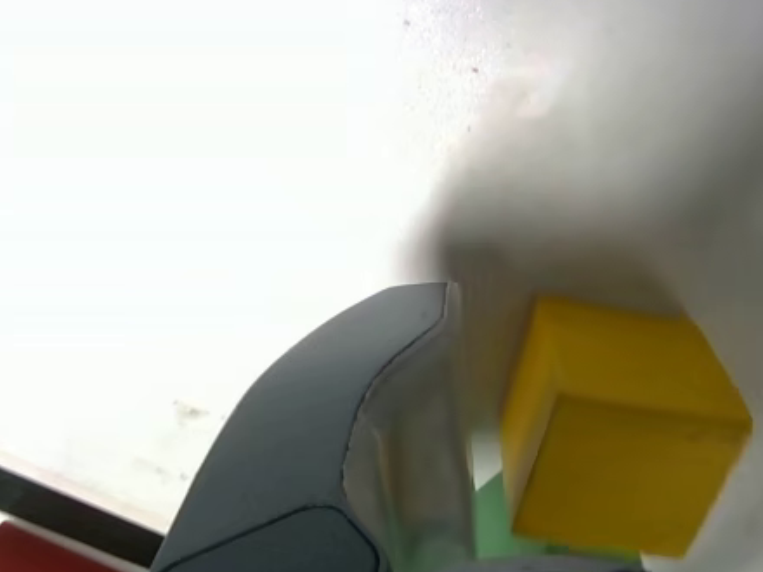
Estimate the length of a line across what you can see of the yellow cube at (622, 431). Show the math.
True size ≈ 5.6 cm
Endpoints: (502, 412), (740, 451)
Apparent size = √((740 − 502)² + (451 − 412)²) = 241 px
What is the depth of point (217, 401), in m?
0.175
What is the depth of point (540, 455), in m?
0.134
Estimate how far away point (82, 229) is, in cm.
15.0
